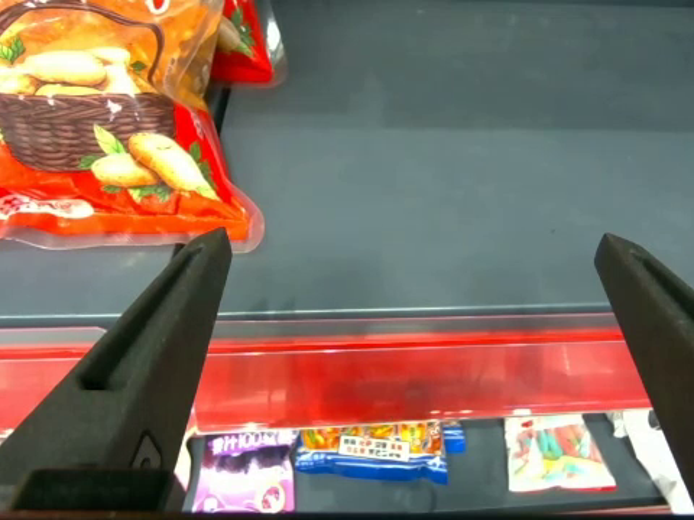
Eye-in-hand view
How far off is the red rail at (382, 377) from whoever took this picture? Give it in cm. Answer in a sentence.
In this image, the depth of the red rail at (382, 377) is roughly 18.2cm.
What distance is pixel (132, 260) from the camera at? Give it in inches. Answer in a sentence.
Pixel (132, 260) appears at a camera distance of 7.8in.
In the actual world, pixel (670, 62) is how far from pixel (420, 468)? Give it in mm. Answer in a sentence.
Pixel (420, 468) lies at a distance from pixel (670, 62) of about 424mm.
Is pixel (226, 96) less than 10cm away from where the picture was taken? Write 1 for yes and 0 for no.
0
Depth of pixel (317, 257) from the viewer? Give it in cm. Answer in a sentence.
Pixel (317, 257) has a depth from the camera of 20.3cm.
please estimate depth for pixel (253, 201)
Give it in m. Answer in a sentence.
Seen from the camera, pixel (253, 201) lies at a depth of 0.222m.
